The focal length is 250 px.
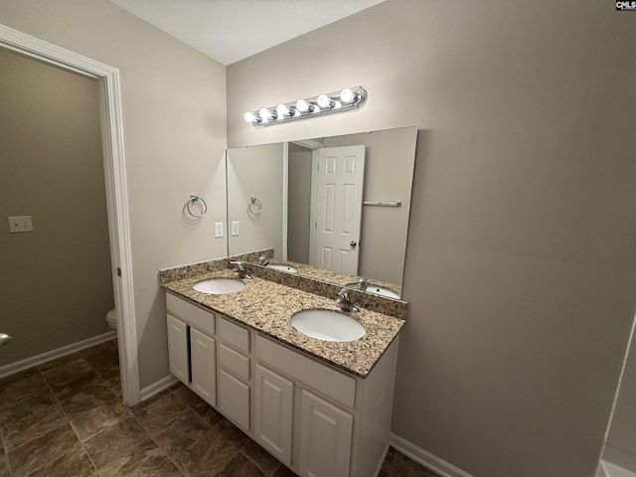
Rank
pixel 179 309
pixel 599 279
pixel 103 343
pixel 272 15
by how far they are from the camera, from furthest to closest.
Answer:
pixel 103 343 → pixel 179 309 → pixel 272 15 → pixel 599 279

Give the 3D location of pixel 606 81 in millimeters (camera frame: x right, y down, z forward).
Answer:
(1018, -552, 871)

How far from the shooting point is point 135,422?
1555 millimetres

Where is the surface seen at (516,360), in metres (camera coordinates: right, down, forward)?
(0.88, 0.54, 1.10)

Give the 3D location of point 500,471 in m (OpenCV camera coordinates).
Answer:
(0.86, 1.11, 1.17)

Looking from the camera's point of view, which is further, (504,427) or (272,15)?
(272,15)

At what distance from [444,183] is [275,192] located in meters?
1.13

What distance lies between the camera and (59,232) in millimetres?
2051

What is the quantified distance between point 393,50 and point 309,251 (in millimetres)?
1218

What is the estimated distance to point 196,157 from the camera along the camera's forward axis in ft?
5.95

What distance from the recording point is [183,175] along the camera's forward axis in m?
1.75

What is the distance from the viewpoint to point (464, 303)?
120 cm

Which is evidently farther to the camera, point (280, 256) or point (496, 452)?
point (280, 256)

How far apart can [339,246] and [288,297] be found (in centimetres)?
45

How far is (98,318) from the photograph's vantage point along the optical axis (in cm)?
234

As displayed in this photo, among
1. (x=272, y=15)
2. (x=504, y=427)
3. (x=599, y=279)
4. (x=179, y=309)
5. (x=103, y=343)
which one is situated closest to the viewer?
(x=599, y=279)

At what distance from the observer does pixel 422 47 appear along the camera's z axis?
1177 millimetres

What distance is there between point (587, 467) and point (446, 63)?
1.80m

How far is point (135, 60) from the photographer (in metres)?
1.47

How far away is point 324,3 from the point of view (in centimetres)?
129

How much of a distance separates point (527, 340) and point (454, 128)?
39.2 inches

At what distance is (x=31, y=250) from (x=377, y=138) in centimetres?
270
